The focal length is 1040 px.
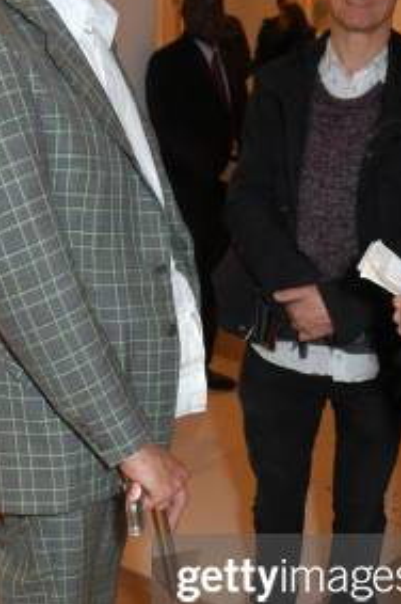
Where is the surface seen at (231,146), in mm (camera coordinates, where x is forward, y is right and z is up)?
(4111, 123, 604)

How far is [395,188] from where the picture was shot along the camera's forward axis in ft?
6.80

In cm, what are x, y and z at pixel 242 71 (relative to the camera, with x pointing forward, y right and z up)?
(464, 18, 100)

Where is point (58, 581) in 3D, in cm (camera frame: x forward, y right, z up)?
(162, -22, -44)

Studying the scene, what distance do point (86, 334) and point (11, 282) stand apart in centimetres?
12

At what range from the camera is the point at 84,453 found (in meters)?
1.57

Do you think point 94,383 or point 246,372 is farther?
point 246,372

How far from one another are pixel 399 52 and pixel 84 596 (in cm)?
127

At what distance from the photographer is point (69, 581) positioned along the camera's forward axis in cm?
163

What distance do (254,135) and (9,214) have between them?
96cm

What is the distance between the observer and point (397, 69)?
7.05 feet

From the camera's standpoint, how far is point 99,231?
1.50 m

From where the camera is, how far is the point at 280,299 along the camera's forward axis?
215cm

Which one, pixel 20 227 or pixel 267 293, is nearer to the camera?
pixel 20 227

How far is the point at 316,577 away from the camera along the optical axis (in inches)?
112

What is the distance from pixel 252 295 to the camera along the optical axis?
224 cm

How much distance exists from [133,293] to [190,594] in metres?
1.00

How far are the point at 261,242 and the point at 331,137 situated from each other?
10.1 inches

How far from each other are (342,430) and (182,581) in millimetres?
512

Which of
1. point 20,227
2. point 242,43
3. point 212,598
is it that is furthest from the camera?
point 242,43

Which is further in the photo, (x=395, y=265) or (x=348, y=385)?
(x=348, y=385)

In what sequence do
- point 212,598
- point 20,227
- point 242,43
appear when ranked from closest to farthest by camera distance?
point 20,227 < point 212,598 < point 242,43

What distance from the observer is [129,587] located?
2.91 m
